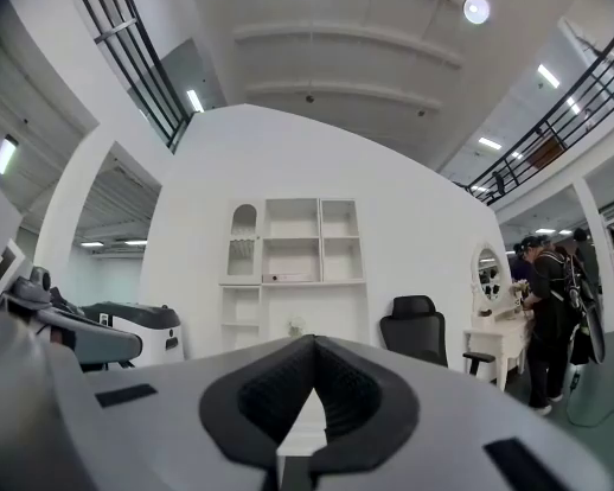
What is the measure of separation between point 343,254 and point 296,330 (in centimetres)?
69.7

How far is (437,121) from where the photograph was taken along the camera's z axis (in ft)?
13.057

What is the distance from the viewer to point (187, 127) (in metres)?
2.035

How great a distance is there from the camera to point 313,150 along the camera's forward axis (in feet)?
5.948

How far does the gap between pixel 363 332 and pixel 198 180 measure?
2107 millimetres

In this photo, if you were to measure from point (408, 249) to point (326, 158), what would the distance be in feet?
4.026

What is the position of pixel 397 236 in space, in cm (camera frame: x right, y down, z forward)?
(81.9, -8.4, 150.3)

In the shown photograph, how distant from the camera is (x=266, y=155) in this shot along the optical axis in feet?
5.851

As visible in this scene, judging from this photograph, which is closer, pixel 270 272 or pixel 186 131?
pixel 270 272

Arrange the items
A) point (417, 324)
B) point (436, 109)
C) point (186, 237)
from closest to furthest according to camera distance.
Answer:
point (417, 324) → point (186, 237) → point (436, 109)

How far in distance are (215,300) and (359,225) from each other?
50.21 inches

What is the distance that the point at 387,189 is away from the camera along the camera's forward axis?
166.3 centimetres

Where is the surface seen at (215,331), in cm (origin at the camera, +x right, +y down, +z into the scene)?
(-73.6, 67.5, 126.4)

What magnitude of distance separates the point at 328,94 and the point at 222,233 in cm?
481.2

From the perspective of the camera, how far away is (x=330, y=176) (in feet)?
5.568

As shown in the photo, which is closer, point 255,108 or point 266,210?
point 266,210

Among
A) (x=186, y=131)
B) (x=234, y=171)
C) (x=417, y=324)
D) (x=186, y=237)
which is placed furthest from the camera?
(x=186, y=131)

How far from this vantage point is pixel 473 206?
1.637 m

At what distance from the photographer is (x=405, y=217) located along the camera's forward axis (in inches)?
61.63

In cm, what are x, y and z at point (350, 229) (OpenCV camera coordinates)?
(36.6, -13.7, 148.6)

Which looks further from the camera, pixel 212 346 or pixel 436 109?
pixel 436 109

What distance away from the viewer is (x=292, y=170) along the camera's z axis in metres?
1.717

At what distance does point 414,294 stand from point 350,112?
5.162 m
